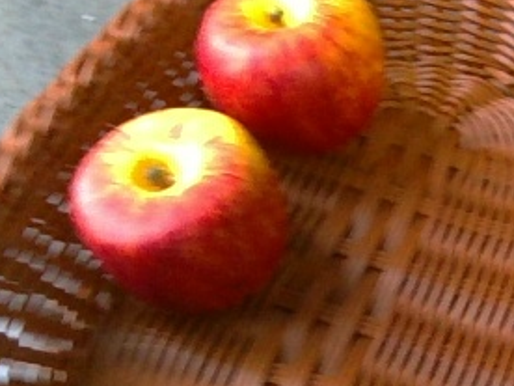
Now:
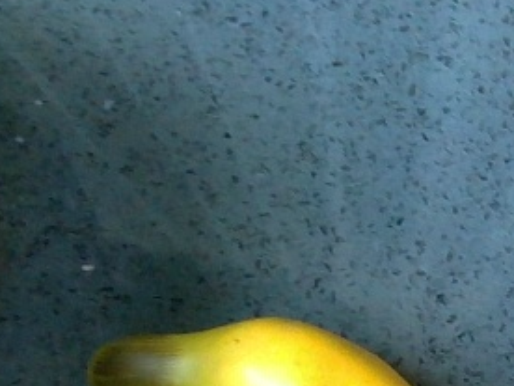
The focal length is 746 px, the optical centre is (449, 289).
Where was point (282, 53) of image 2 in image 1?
out of view
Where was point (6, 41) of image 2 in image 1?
out of view
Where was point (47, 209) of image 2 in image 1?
out of view
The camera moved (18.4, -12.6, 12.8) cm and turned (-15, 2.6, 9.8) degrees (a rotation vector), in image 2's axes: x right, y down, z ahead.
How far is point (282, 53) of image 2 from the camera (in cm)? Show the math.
In image 1: out of view, so can't triangulate
Depth ~ 23.7 cm
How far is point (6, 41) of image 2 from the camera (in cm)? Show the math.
In image 1: out of view, so can't triangulate
Depth ~ 22.9 cm
